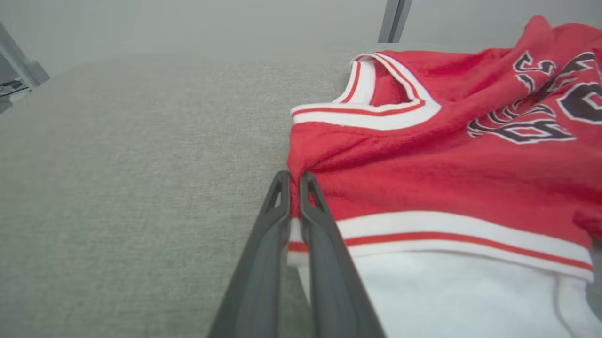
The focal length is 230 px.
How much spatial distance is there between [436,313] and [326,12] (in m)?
0.608

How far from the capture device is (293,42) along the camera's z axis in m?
0.558

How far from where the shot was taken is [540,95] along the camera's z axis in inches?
6.72

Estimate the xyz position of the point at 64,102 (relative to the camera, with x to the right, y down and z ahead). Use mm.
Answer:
(-243, -63, 223)

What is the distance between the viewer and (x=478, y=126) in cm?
15.8

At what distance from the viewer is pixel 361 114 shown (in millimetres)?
150

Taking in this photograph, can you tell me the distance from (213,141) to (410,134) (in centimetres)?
13.9

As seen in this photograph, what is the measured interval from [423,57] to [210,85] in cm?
20.5

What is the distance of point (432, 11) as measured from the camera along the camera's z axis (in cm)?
54.7

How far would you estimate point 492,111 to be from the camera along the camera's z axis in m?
0.162

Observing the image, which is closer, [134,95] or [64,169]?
[64,169]

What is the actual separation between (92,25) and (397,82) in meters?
0.728

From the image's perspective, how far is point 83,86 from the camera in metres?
0.244

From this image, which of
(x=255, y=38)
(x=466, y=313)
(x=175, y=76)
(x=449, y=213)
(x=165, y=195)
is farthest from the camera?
(x=255, y=38)

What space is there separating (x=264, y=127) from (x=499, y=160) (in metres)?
0.155

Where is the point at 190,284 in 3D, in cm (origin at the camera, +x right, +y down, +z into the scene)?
(-5.5, 6.0, 11.2)

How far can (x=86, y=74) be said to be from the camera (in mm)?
268

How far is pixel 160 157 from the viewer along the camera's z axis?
0.542 feet

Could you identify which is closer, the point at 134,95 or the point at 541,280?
the point at 541,280

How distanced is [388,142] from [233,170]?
0.102 m

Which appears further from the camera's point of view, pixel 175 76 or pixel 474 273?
pixel 175 76

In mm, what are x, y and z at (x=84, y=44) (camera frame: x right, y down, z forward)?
(-557, -306, 557)

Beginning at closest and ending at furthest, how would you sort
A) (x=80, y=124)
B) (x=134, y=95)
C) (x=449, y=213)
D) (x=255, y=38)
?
1. (x=449, y=213)
2. (x=80, y=124)
3. (x=134, y=95)
4. (x=255, y=38)
